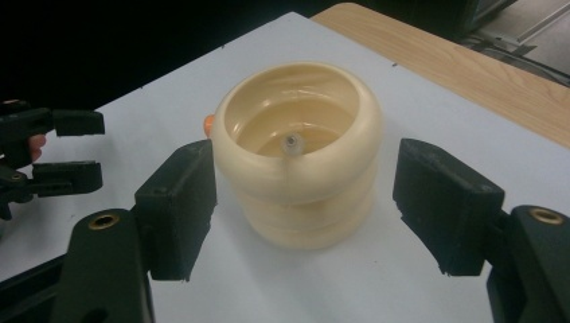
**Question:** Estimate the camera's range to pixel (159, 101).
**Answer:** Somewhere near 365mm.

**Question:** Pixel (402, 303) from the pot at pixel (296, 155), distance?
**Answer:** I get 124mm.

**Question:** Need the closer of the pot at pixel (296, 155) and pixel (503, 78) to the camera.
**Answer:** I'd say the pot at pixel (296, 155).

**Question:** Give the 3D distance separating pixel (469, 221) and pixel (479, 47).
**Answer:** Somewhere around 1784mm.

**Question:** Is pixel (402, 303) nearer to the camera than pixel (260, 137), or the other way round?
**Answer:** Pixel (402, 303), I think.

